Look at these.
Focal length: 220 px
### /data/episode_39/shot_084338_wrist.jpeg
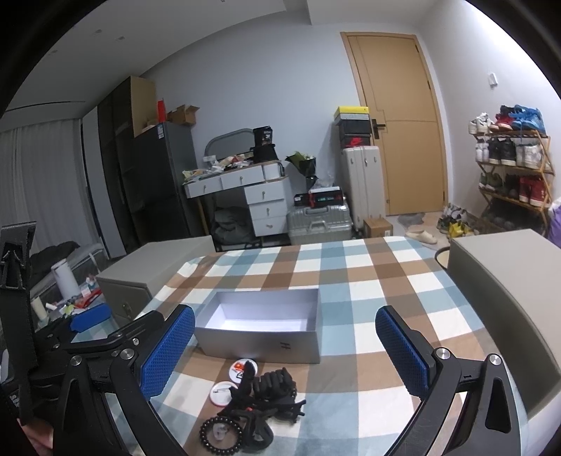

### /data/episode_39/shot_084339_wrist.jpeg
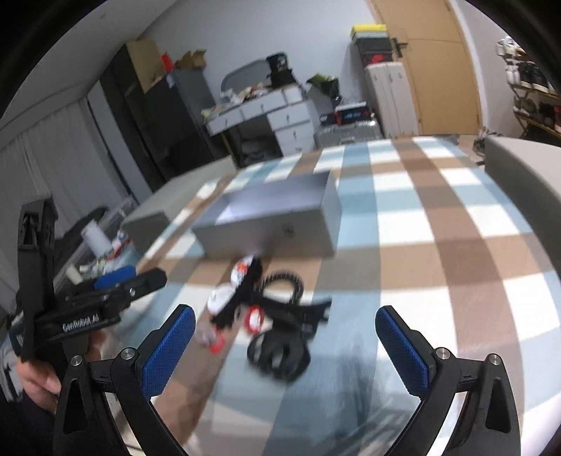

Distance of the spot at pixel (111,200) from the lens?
2.51 m
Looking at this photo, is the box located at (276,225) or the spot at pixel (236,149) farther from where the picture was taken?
The spot at pixel (236,149)
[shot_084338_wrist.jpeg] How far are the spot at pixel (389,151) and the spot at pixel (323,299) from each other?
2.06 m
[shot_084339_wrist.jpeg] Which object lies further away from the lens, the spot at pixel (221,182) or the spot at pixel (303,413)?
The spot at pixel (221,182)
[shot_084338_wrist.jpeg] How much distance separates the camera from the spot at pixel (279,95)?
1.82 m
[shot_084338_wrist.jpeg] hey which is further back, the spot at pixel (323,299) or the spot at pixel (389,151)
The spot at pixel (389,151)
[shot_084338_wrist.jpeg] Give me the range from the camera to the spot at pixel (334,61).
1.58 m
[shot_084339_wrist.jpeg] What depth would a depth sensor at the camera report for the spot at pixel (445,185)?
0.26 m
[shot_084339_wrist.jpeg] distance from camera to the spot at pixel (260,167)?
0.63 m
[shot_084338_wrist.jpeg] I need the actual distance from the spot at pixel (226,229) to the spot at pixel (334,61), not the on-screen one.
2.10 m
